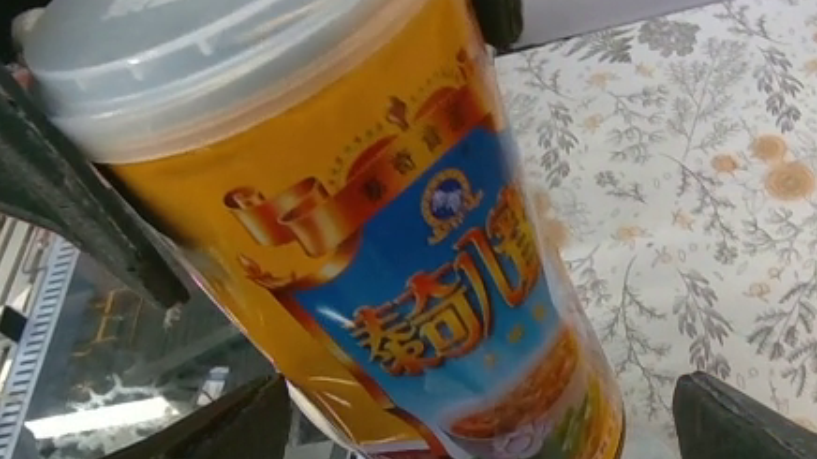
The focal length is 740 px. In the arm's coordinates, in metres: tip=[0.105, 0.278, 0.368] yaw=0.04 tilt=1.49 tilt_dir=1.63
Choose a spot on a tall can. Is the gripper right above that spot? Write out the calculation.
Tall can: pixel (268, 62)
Going straight down, the gripper lands at: (482, 382)
Offset right in the image ≈ -0.004 m
Offset up in the image ≈ 0.001 m
Image right, in the arm's axes = (cos(yaw), sin(yaw)) = (cos(0.04), sin(0.04)) = (0.999, 0.040)
Image up, in the arm's axes = (-sin(yaw), cos(yaw)) = (-0.040, 0.999)
Move = offset right * image right + offset up * image up = -0.004 * (0.999, 0.040) + 0.001 * (-0.040, 0.999) = (-0.004, 0.001) m
Target = tip + move = (0.105, 0.278) + (-0.004, 0.001) = (0.101, 0.279) m
Distance to move = sqrt((-0.004)^2 + 0.001^2) = 0.004 m
Lined up (within 0.02 m)? 0.004 < 0.02, so yes
